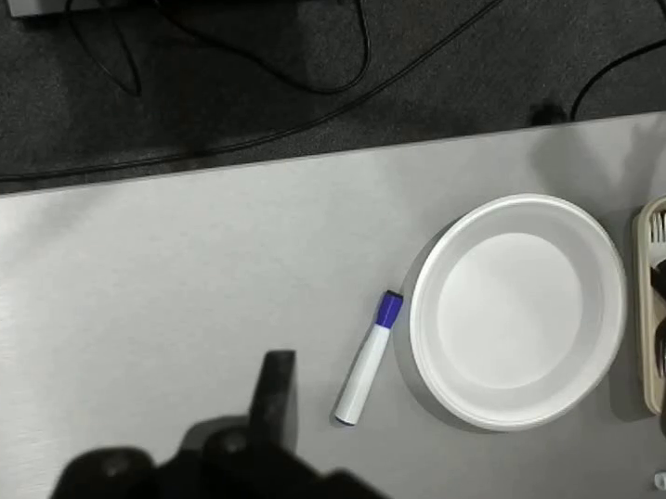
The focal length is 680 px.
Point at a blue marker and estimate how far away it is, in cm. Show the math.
Pixel: (370, 359)
Edge pixels: (342, 424), (392, 291)
Span in the image = sqrt((392 - 342)^2 + (424 - 291)^2) = 142 px
True span ≈ 13.1 cm
Depth = focal length * true span / span in the image = 680 * 13.1 / 142 = 62.7 cm
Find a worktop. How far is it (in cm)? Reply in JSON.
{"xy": [166, 302], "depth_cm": 58.0}
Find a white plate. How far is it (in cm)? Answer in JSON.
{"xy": [515, 311], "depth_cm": 66.4}
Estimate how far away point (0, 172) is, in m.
1.186
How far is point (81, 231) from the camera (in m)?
0.555
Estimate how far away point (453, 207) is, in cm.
62.7
